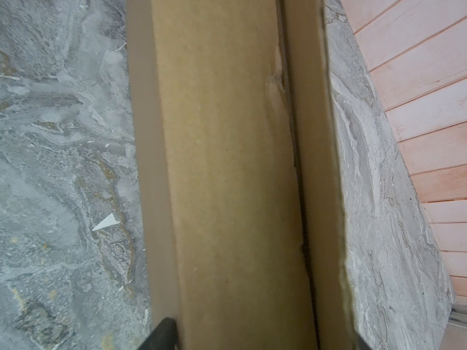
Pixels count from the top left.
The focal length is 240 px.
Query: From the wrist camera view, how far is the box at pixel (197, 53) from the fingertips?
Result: 99mm
